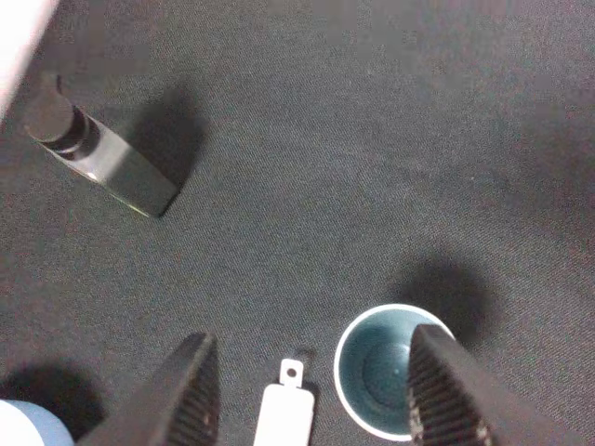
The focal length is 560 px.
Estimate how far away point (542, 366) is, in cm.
39.0
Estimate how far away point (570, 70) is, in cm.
43.4
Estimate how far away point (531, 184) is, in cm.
41.8
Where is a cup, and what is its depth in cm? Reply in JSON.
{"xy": [373, 348], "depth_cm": 40.2}
